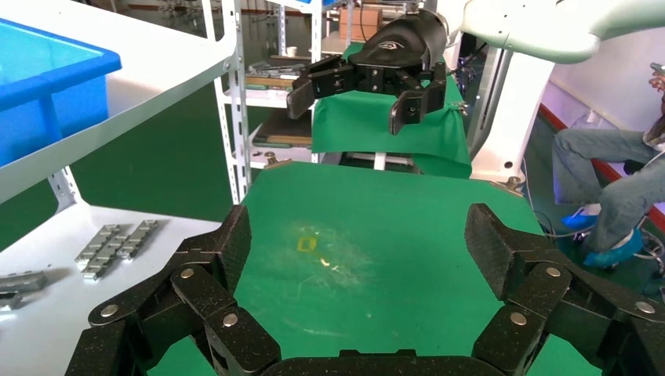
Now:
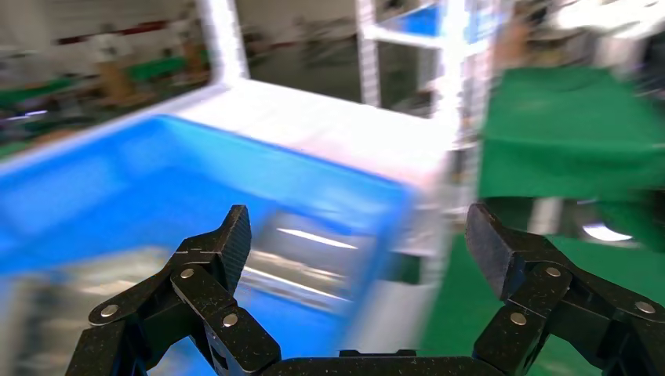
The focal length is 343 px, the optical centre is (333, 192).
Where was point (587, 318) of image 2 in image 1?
on the gripper
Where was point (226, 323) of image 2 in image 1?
on the gripper
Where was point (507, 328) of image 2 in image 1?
on the gripper
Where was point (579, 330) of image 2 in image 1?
on the gripper
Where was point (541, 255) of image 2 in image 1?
on the gripper
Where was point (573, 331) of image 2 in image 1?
on the gripper
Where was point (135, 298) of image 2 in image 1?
on the gripper
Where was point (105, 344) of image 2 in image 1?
on the gripper
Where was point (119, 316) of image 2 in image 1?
on the gripper
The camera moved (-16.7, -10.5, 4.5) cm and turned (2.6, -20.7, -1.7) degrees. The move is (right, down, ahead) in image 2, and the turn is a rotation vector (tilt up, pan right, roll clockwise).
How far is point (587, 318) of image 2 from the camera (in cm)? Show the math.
In image 1: it moves with the camera, so can't triangulate
Depth ≈ 9.6 cm
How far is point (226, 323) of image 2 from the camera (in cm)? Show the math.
In image 1: it moves with the camera, so can't triangulate
Depth ≈ 8.7 cm
